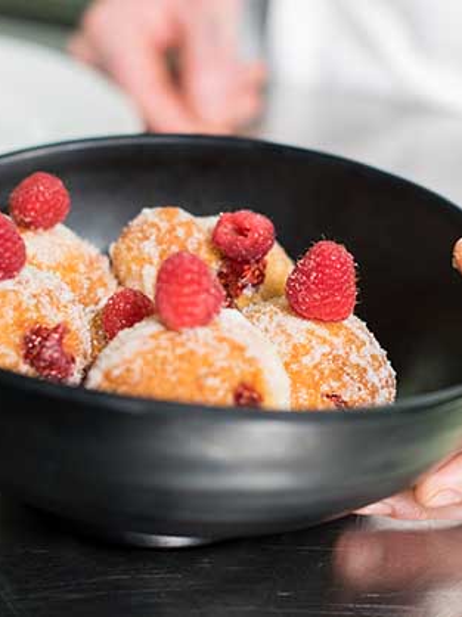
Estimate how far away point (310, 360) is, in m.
0.638
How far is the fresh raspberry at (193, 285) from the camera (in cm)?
59.6
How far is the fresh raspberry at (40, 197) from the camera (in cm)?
67.9
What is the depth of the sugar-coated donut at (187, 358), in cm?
58.9
